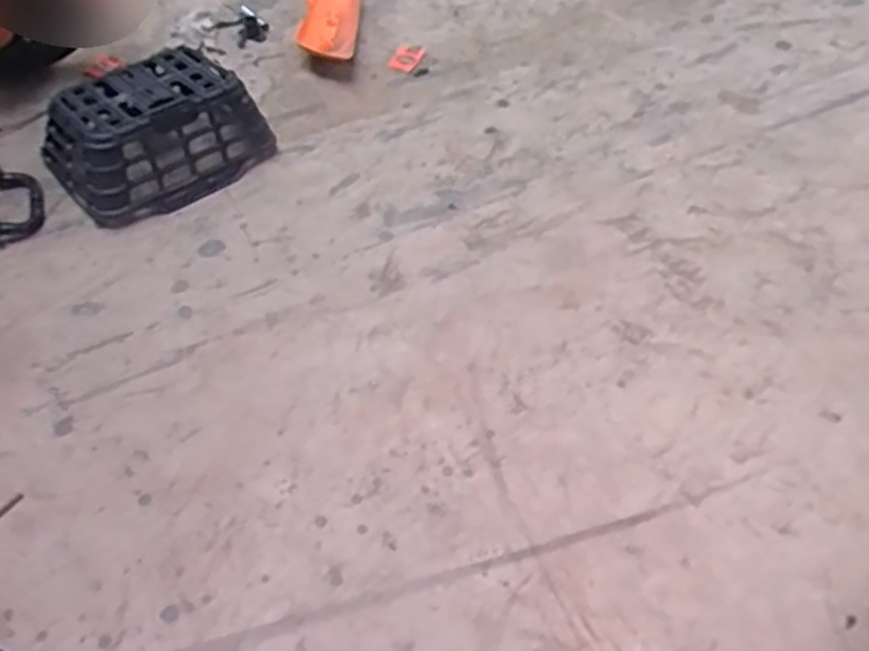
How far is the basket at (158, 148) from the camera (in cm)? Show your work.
Edge pixels: (56, 179), (250, 94)
Actual size ≈ 32.8 cm
Apparent size = √((250 - 56)² + (179 - 94)²) = 212 px
Focal length ≈ 830 px
Depth = focal length · actual size / apparent size = 830 · 32.8 / 212 = 128.4 cm
